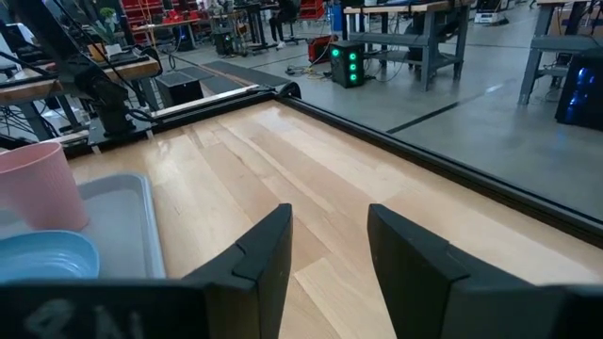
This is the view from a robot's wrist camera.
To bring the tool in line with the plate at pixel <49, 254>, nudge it left.
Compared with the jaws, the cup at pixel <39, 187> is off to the left.
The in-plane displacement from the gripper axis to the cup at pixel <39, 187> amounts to 0.310 meters left and 0.085 meters down.
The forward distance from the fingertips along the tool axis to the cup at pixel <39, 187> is 0.213 meters.
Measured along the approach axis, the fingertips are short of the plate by 0.183 meters.
